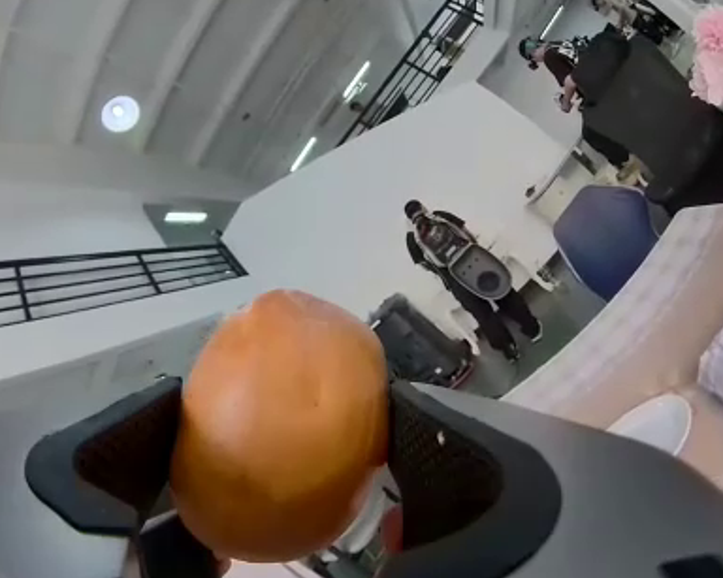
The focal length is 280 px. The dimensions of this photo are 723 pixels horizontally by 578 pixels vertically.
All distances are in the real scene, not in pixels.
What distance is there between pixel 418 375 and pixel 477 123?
2.725m

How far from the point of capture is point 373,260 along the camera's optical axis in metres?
3.460

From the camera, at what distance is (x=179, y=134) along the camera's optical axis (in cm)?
430.5

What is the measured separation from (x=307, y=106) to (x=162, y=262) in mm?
5452

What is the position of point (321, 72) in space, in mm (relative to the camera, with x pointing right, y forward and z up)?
(-687, 5643, 5143)

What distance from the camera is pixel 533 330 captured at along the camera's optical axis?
7.874 feet

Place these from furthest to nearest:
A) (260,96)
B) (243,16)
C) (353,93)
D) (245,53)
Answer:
(353,93)
(260,96)
(245,53)
(243,16)

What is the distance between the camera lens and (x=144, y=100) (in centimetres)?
324.9

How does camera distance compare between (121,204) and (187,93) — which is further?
(187,93)

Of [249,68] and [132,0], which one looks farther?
[249,68]

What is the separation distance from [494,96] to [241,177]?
577.8cm

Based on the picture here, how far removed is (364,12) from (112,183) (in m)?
6.744

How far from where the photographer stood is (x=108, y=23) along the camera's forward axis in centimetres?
183.7

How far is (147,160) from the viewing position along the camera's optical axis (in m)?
4.083

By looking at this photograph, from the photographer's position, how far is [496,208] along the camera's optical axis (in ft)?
9.760

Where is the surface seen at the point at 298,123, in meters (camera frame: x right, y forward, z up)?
(-1.435, 6.411, 4.235)

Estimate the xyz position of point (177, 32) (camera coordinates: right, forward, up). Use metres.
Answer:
(-2.705, 2.815, 4.164)

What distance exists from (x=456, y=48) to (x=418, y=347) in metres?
5.108

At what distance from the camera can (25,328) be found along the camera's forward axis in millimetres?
1308

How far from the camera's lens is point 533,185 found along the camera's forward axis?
2.822 meters

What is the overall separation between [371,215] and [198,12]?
442.2 centimetres

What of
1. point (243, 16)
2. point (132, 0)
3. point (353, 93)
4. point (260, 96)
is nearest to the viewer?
point (132, 0)

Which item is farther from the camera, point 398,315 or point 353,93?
point 353,93
